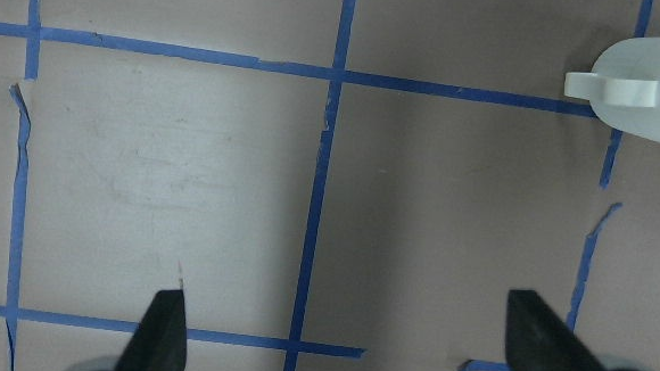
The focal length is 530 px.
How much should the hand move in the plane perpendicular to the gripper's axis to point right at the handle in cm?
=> 20.8 to the right and 4.8 up
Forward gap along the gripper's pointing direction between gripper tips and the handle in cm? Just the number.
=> 20.2
